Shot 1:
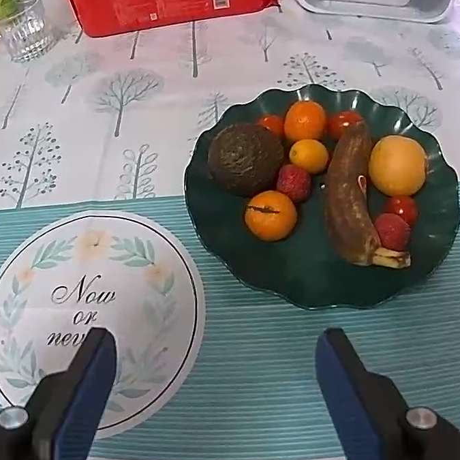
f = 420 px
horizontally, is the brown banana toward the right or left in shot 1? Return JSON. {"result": "right"}
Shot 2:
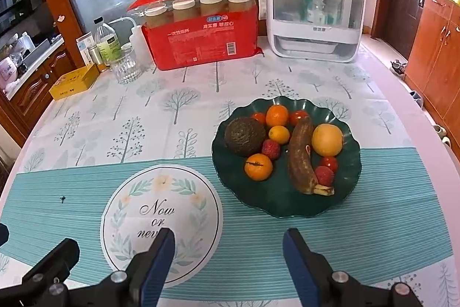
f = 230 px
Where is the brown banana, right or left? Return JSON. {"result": "right"}
